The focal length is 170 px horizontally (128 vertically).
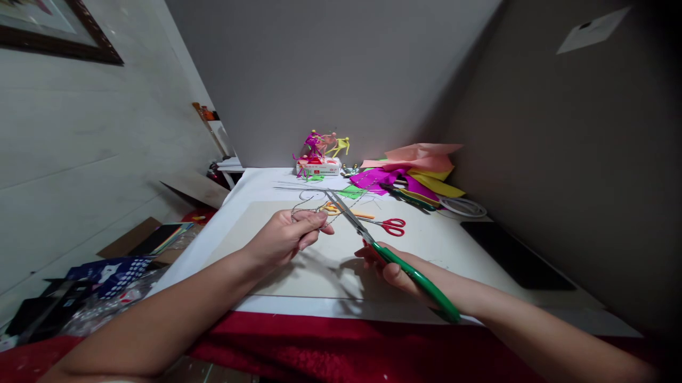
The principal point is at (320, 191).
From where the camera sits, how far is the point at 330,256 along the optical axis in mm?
304

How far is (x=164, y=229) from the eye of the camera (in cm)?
114.2

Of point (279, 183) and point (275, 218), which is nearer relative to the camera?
point (275, 218)

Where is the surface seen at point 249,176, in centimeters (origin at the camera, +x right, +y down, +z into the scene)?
(-28.5, -8.0, 66.4)

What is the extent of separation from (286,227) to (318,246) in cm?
17.1

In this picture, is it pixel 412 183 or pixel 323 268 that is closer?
pixel 323 268

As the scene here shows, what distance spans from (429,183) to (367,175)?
0.617 feet

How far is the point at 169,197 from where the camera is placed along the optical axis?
127.8 cm

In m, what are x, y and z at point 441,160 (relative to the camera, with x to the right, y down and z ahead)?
(0.374, -0.127, 0.512)

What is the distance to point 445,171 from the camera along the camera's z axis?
52.3 cm

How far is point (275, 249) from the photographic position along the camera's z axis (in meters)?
0.182

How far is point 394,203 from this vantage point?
45.8 centimetres

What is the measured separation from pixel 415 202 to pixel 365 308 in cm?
32.1

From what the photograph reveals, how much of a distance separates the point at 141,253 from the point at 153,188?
0.572m

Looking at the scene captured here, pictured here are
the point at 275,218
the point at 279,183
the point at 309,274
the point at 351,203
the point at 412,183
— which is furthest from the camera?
the point at 279,183

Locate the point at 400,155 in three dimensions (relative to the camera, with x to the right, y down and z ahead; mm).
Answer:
(271, -166, 565)

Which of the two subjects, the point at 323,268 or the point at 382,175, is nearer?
the point at 323,268

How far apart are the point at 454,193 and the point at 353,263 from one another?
409mm

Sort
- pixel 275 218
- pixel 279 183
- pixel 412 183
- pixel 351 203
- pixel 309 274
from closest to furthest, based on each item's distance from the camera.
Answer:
pixel 275 218 < pixel 309 274 < pixel 351 203 < pixel 412 183 < pixel 279 183

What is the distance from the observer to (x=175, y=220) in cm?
131.6

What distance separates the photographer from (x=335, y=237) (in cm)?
34.8

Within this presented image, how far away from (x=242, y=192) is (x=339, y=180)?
335 mm

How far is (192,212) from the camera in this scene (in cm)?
145.8
